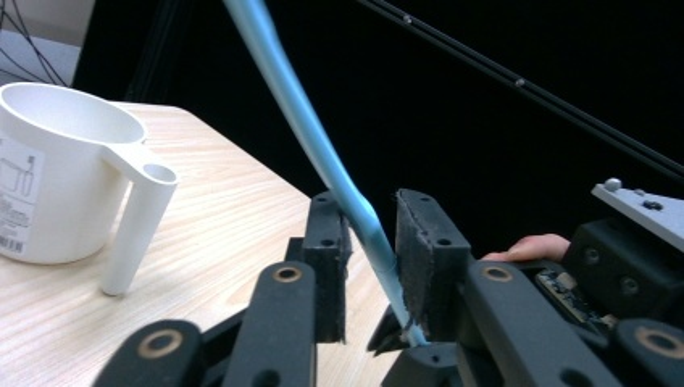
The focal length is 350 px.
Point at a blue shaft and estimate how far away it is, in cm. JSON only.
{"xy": [315, 144], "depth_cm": 8.8}
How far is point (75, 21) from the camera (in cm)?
137.0
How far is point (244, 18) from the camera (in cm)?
7.4
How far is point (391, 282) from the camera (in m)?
0.108
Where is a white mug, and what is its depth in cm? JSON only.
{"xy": [75, 155], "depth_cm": 19.3}
